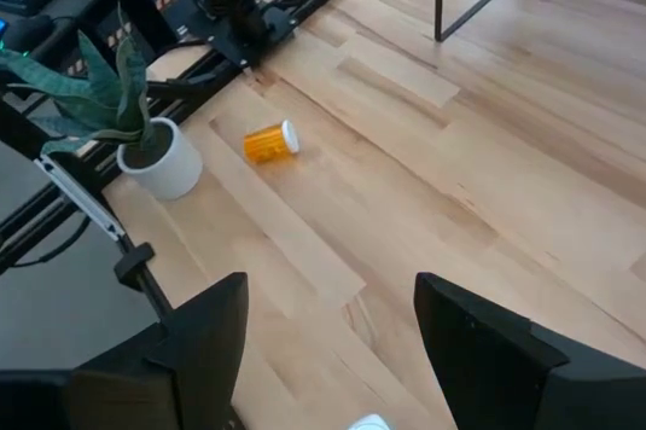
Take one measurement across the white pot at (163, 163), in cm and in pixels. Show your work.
Physical span ≈ 8.7 cm
Opposite edges: (139, 181), (187, 139)
Span in pixels = √((187 − 139)² + (181 − 139)²) = 64 px
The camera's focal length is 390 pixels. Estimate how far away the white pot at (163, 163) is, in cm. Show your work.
Distance from the camera = focal length × physical span / span in pixels = 390 × 8.7 / 64 = 53.0 cm
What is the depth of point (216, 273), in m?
0.50
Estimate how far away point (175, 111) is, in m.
0.63
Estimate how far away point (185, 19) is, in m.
0.75
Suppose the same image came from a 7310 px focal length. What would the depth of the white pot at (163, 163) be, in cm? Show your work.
Distance from the camera = focal length × physical span / span in pixels = 7310 × 8.7 / 64 = 993.7 cm
